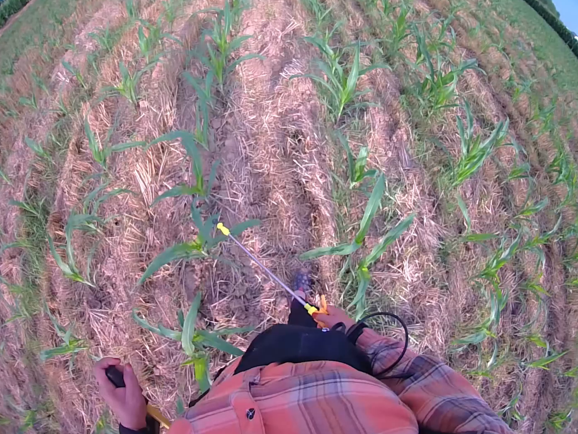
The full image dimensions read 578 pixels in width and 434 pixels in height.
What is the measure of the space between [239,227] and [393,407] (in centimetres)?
119.3

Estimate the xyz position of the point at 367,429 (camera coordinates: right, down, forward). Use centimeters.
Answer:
(7.0, 18.5, 15.9)

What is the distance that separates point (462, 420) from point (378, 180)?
958mm

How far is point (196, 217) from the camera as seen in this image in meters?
1.048

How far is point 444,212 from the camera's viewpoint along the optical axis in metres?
1.306

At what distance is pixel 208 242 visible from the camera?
104.9cm

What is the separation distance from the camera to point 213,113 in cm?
153.2

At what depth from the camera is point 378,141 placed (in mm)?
1442

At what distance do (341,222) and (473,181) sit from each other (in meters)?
1.102

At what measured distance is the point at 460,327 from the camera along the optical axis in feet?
3.812

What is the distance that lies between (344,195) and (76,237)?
5.324ft

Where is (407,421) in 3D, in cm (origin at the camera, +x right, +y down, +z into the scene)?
(11.3, 19.1, 16.3)

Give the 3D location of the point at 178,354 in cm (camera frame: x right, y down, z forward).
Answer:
(-54.4, 66.9, 104.3)

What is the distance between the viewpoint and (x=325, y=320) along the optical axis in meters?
0.560

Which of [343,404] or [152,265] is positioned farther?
[152,265]

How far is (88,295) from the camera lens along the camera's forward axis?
108.5 centimetres

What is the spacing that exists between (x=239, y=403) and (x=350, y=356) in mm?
216

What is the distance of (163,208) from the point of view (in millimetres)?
1285

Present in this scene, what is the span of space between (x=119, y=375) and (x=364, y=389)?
332 millimetres
